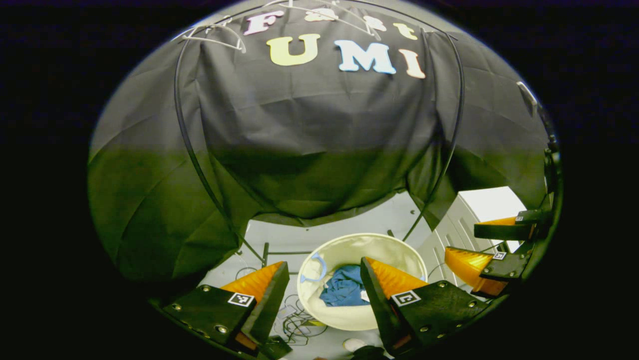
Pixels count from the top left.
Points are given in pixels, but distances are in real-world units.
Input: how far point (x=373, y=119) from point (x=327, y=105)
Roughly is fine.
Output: Approx. 26 cm.
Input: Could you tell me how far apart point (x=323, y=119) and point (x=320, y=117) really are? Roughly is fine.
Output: Approx. 2 cm.
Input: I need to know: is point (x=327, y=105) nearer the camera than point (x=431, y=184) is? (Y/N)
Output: Y.
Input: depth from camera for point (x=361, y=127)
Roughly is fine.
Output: Approx. 79 cm.
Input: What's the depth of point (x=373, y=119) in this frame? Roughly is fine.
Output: Approx. 76 cm.
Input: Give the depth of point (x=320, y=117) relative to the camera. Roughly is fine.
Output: Approx. 75 cm.
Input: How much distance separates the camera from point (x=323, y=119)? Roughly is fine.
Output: Approx. 76 cm.
